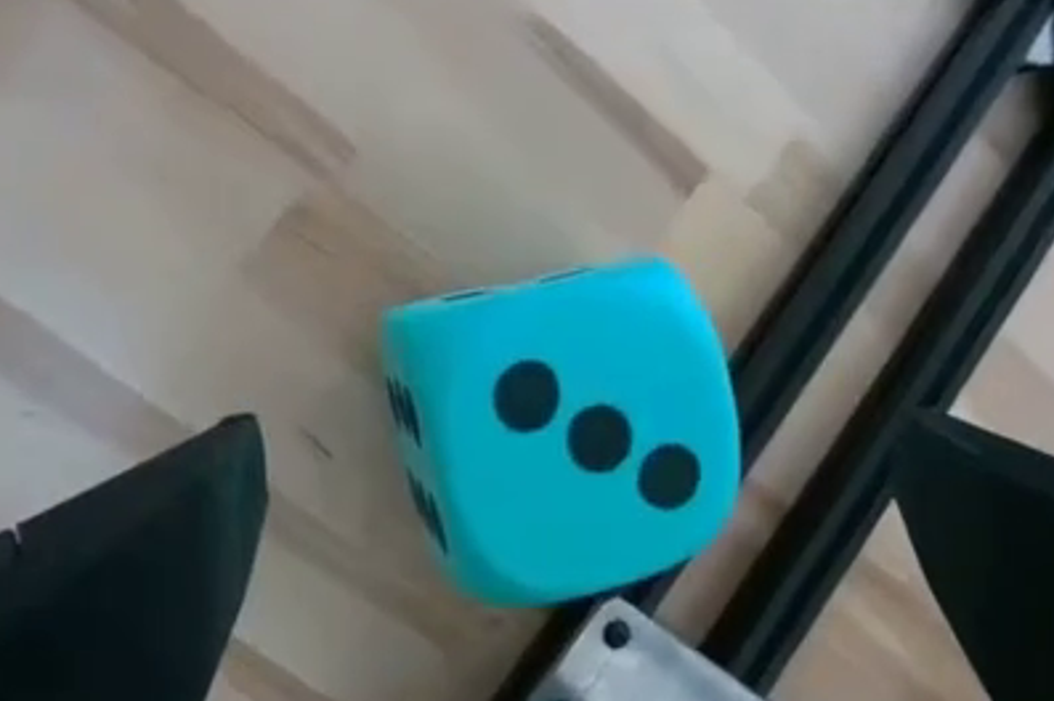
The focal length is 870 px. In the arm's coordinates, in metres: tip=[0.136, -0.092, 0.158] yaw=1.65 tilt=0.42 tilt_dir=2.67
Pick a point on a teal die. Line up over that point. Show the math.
Teal die: at (564, 410)
Spot straight below the gripper: (469, 397)
Gap right in the picture: about 0.023 m
Gap up in the picture: about -0.003 m
Picture right, in the arm's axes = (cos(yaw), sin(yaw)) = (cos(1.65), sin(1.65)) = (-0.079, 0.997)
Picture up, in the arm's axes = (-sin(yaw), cos(yaw)) = (-0.997, -0.079)
Move = gap right * picture right + gap up * picture up = 0.023 * (-0.079, 0.997) + (-0.003) * (-0.997, -0.079) = (0.001, 0.023) m
Target = tip + move = (0.136, -0.092) + (0.001, 0.023) = (0.137, -0.069) m
Distance to move = sqrt(0.001^2 + 0.023^2) = 0.023 m
Lined up before moving (within 0.02 m)? 0.023 >= 0.02, so no
